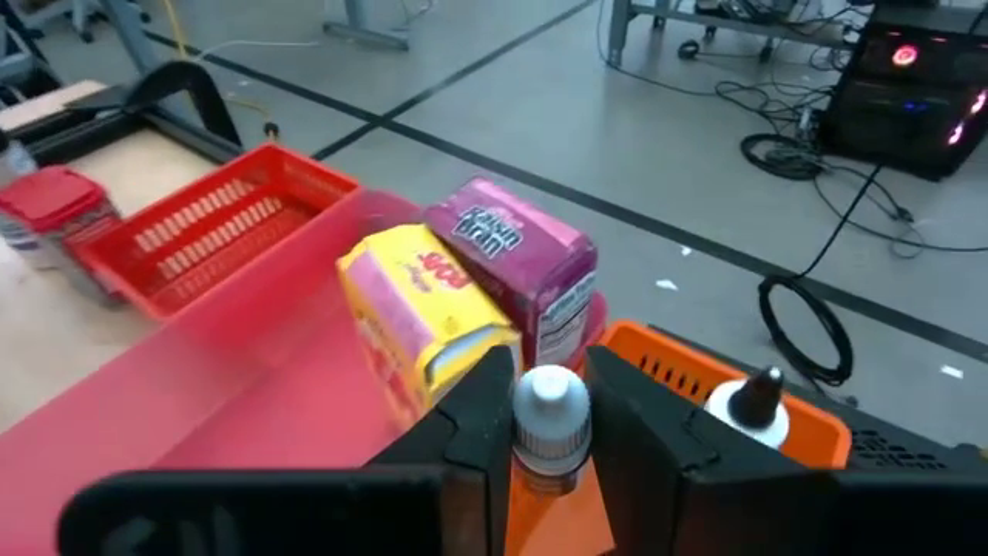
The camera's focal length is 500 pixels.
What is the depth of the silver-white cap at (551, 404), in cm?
9.9
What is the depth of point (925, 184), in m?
1.80
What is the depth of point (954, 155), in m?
1.81
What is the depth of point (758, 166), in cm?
190.2
